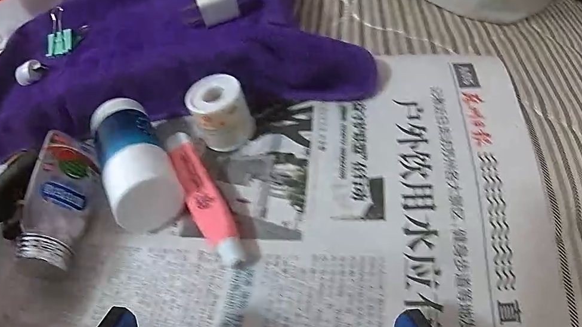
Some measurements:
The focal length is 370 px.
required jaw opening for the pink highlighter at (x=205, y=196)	1.8 cm.
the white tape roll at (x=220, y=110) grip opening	2.8 cm.
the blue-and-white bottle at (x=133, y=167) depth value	15.6 cm.
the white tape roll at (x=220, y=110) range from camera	17.0 cm.
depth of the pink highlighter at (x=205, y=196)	16.7 cm.
